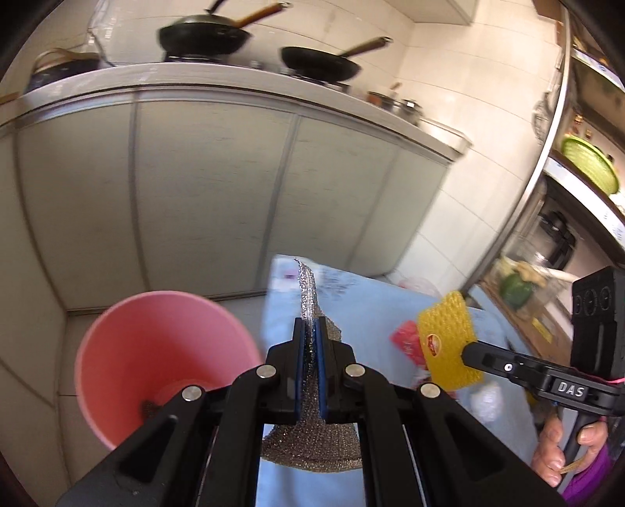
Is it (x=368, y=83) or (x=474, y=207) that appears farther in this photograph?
(x=368, y=83)

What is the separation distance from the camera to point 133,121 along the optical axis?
344 mm

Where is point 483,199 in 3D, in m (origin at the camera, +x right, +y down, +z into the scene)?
(0.714, -0.273, 0.781)

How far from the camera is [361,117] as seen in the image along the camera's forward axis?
22.73 inches

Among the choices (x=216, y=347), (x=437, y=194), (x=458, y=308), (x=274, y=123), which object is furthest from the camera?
(x=437, y=194)

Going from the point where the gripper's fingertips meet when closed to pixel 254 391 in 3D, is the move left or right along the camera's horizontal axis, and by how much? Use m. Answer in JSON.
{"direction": "left", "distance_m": 0.018}

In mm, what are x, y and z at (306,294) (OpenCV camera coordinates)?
(-3, 17, 143)

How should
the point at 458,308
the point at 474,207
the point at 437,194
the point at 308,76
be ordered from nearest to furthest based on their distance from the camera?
the point at 458,308
the point at 308,76
the point at 474,207
the point at 437,194

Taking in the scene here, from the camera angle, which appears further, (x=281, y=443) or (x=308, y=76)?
(x=308, y=76)

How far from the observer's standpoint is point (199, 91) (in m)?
0.378

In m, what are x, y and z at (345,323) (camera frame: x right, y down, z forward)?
(0.050, 0.084, 0.341)

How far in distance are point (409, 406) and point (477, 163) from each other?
108.1cm

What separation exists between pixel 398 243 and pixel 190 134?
0.984 meters

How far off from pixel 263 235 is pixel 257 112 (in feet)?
1.221

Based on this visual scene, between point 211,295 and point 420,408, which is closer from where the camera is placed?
point 420,408

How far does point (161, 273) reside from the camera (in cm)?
63.6

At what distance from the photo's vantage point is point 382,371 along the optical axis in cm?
29.0

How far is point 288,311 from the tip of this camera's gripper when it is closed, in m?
0.190

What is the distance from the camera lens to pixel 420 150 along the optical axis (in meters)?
0.761

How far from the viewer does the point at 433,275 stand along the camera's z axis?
105.8 cm

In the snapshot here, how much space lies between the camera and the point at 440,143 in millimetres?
761

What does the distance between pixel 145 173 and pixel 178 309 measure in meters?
0.379

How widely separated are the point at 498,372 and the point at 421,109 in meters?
1.251

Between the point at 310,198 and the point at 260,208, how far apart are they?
15.7cm

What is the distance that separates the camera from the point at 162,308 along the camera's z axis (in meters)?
0.275

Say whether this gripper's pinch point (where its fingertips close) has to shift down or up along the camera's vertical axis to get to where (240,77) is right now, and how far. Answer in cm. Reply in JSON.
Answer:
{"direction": "up", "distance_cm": 43.7}

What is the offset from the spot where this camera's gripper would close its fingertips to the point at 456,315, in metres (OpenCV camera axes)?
(0.111, 0.004, 0.027)
